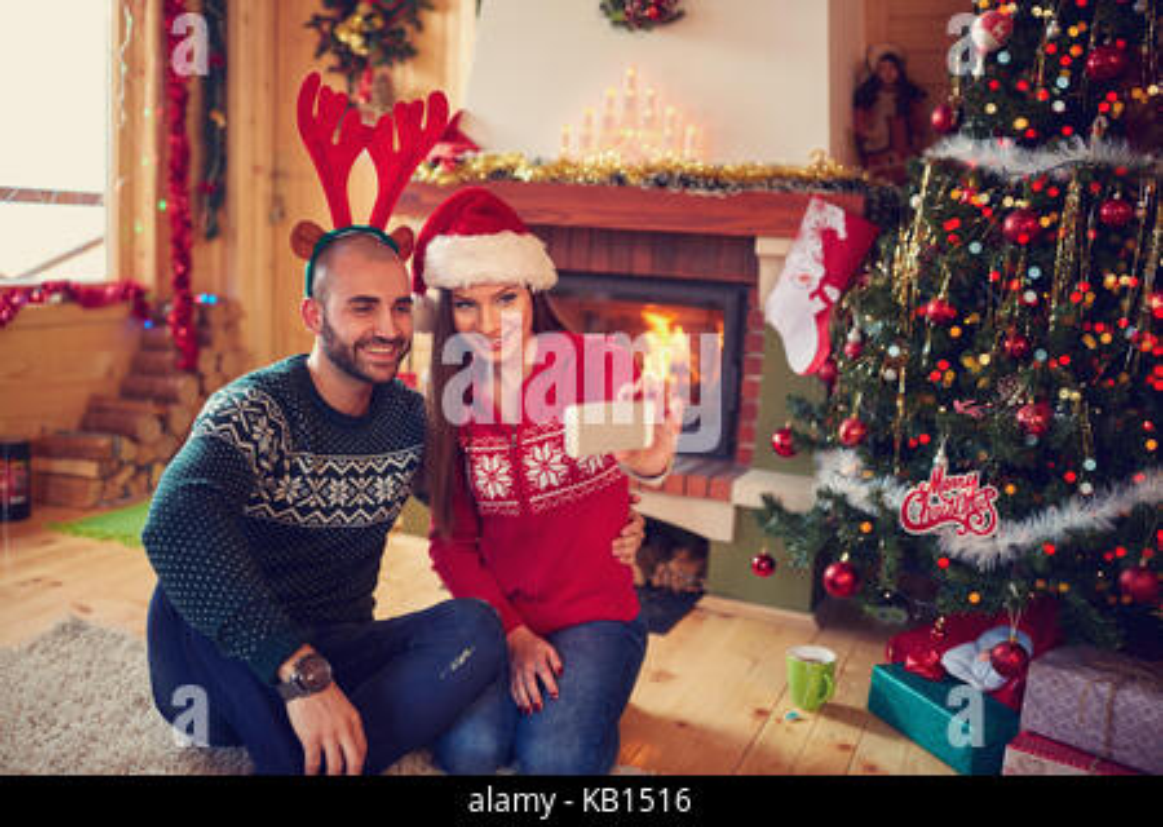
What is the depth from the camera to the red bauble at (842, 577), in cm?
226.4
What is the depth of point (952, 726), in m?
2.021
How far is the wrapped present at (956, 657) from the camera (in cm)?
219.5
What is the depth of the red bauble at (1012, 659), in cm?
196.6
